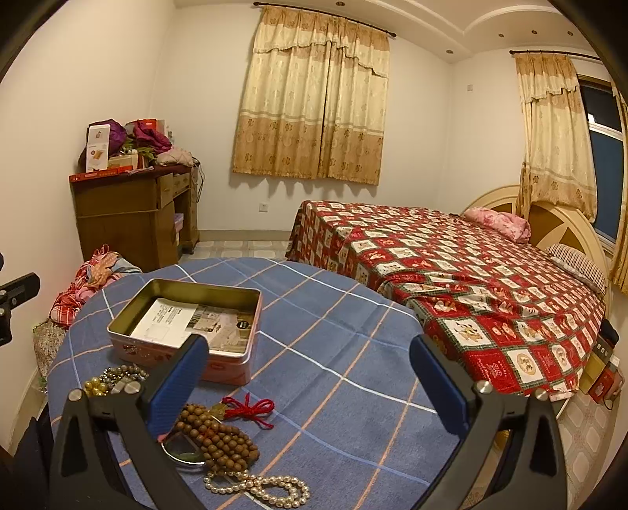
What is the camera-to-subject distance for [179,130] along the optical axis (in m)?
1.789

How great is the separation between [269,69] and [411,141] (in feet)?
5.784

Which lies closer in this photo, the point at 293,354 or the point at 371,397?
the point at 371,397

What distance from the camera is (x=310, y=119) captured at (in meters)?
2.000

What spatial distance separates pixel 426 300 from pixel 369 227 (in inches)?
23.18

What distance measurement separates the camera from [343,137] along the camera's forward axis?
2124 millimetres

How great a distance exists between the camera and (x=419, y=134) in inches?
91.07

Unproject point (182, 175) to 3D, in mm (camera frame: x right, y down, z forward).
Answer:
(-915, -682, 1512)

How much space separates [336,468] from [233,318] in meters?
0.269

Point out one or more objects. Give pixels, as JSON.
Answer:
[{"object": "pearl strand", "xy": [267, 489]}, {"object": "red cord", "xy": [251, 408]}, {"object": "wooden bead string", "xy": [220, 439]}, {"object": "bed", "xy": [471, 275]}]

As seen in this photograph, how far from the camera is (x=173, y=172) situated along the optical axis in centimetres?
126.8

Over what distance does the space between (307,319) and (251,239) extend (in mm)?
2181

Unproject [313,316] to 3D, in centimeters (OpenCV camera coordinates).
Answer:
(1.0, 8.3, 39.9)

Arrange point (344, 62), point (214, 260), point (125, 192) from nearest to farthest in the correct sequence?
point (214, 260), point (125, 192), point (344, 62)

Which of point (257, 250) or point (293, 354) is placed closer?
point (293, 354)

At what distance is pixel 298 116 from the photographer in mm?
1963

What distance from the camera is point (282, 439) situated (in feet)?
0.643

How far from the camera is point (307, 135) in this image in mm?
2064
